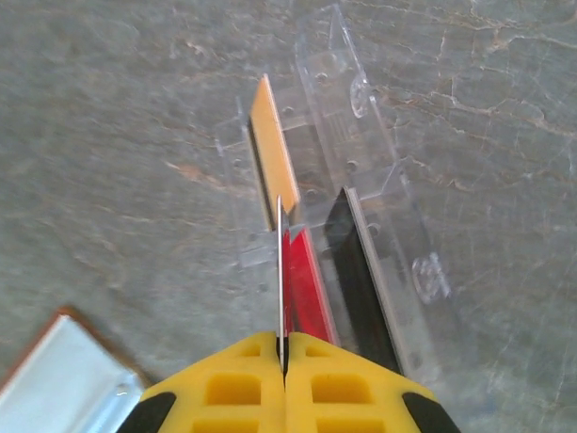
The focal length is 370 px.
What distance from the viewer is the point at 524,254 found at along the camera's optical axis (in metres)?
0.229

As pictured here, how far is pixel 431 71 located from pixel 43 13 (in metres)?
0.407

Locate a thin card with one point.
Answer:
[280,273]

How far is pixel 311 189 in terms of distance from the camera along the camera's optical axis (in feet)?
0.880

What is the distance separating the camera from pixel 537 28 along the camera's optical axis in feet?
0.912

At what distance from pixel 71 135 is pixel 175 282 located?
7.07 inches

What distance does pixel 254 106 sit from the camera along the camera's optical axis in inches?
9.40

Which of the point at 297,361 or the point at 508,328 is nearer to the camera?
the point at 297,361

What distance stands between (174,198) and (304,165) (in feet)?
0.344

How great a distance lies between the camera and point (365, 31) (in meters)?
0.307

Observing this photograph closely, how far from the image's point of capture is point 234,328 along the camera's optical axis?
247mm

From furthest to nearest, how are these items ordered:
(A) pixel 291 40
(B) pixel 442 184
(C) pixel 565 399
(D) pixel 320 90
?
(A) pixel 291 40
(D) pixel 320 90
(B) pixel 442 184
(C) pixel 565 399

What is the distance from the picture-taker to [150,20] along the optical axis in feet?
1.177

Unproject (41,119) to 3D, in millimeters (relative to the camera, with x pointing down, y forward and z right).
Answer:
(-92, 342, -233)

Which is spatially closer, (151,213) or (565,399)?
(565,399)

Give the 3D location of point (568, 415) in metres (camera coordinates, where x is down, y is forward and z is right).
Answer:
(0.108, 0.199, 0.151)

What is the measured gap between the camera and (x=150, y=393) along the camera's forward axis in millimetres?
64

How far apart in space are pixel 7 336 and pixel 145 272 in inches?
4.63

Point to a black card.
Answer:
(359, 273)
